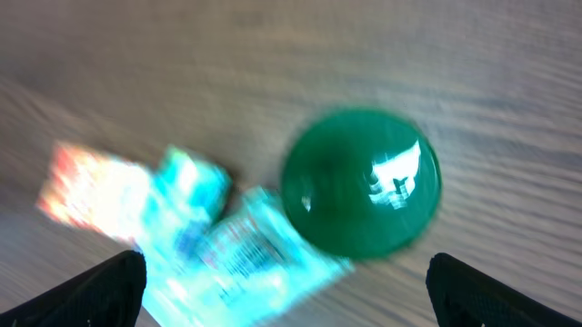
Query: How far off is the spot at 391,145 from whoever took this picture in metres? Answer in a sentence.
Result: It's 0.117 m away.
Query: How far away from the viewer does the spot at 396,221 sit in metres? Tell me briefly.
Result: Looks like 0.114 m.
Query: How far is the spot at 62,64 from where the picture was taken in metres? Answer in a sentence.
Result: That's 0.242 m.
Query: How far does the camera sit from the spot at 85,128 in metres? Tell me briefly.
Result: 0.235 m or so.
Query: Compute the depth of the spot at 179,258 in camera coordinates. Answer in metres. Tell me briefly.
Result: 0.186 m or so.
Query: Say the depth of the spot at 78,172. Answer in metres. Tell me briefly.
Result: 0.201 m from the camera.
